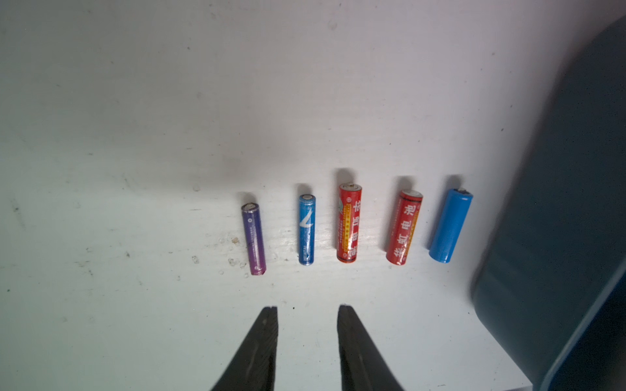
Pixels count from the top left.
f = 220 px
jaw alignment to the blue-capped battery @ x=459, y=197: 4 in right, 1 in up
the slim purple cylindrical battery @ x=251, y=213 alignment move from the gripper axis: 1 in left, 1 in up
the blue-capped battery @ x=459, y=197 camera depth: 6 in
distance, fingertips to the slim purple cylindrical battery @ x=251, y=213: 2 in
